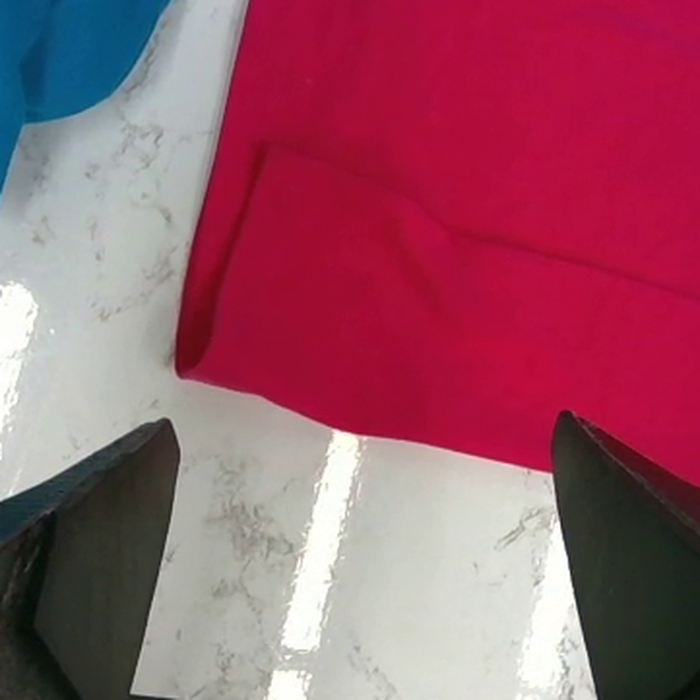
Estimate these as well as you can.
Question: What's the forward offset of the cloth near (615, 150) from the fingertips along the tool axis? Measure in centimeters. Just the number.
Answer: 23.9

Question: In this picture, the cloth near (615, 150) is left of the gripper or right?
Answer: right

